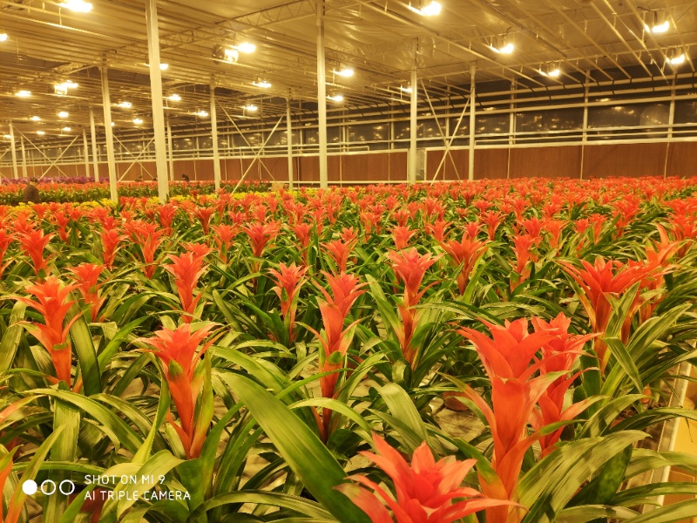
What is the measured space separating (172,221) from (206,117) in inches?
1074

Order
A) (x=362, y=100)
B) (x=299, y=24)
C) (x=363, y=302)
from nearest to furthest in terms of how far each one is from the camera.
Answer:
(x=363, y=302), (x=299, y=24), (x=362, y=100)

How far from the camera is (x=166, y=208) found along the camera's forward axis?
12.7ft

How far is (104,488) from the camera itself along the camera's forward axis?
1.08 metres

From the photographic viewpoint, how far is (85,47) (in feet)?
44.4

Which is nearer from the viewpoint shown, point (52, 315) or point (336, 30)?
point (52, 315)

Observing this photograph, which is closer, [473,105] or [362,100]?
[473,105]

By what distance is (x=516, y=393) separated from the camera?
2.51ft

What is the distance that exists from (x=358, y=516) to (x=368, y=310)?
1685 millimetres

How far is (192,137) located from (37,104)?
10281 mm

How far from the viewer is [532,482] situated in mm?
839

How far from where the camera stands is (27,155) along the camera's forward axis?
141 feet

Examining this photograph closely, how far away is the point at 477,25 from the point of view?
1196 cm

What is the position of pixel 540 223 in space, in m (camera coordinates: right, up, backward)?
(1.23, 0.24, -2.93)

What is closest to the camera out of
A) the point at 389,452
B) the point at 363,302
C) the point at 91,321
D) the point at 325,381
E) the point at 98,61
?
the point at 389,452

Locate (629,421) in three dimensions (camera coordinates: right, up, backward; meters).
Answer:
(0.71, -0.41, -1.17)

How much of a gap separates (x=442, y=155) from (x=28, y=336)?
20433 millimetres

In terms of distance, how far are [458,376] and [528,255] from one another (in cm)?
99

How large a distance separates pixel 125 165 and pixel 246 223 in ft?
112

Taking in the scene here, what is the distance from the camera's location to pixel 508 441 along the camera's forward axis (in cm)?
80

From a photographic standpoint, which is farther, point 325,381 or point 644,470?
point 325,381

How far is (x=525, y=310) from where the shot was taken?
2100 mm

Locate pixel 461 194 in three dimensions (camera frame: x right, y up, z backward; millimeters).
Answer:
(1691, 999, -6875)
